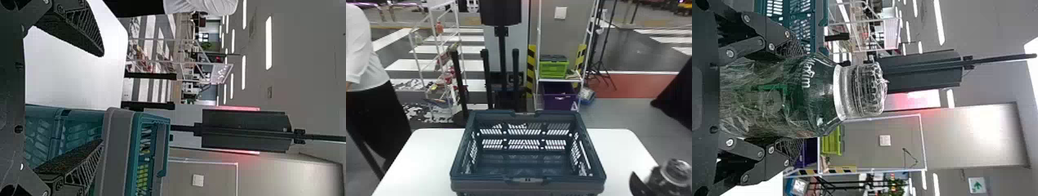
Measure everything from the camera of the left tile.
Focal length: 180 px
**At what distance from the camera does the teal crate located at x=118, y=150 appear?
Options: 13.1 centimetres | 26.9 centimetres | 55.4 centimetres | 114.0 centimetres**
26.9 centimetres

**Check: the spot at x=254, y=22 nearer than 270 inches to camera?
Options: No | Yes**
Yes

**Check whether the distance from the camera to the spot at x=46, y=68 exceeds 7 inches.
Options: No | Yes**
Yes

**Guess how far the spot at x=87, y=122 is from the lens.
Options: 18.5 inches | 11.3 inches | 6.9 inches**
11.3 inches

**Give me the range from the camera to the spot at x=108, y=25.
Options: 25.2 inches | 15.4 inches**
25.2 inches

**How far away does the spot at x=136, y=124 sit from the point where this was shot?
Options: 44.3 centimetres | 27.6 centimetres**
27.6 centimetres

